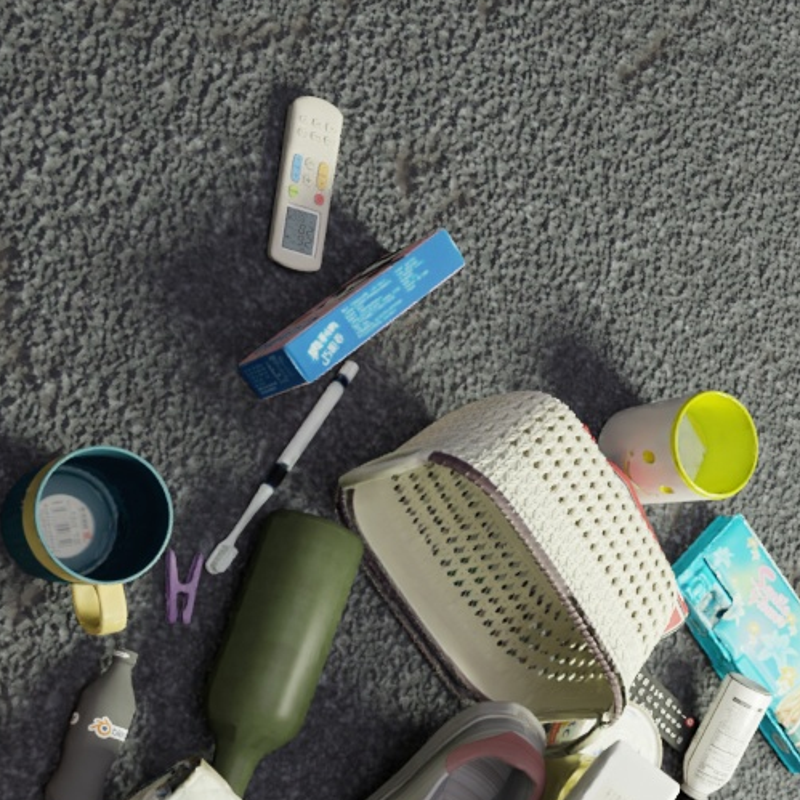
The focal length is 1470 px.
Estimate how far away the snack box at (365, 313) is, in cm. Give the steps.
Endpoints: (252, 389), (454, 241)
True size ~ 17.4 cm
Apparent size = sqrt((454 - 252)**2 + (389 - 241)**2) = 250 px
Depth = focal length * true size / apparent size = 1470 * 17.4 / 250 = 102.3 cm
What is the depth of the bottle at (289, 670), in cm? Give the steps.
Endpoints: (329, 518), (235, 792)
True size ~ 19.6 cm
Apparent size = sqrt((329 - 235)**2 + (792 - 518)**2) = 290 px
Depth = focal length * true size / apparent size = 1470 * 19.6 / 290 = 99.4 cm
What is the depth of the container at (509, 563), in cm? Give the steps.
Endpoints: (437, 419), (613, 720)
True size ~ 24.7 cm
Apparent size = sqrt((613 - 437)**2 + (720 - 419)**2) = 349 px
Depth = focal length * true size / apparent size = 1470 * 24.7 / 349 = 104.0 cm
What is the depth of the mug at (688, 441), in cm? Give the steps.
Endpoints: (599, 446), (759, 446)
True size ~ 12.6 cm
Apparent size = 759 - 599 = 160 px
Depth = focal length * true size / apparent size = 1470 * 12.6 / 160 = 115.8 cm
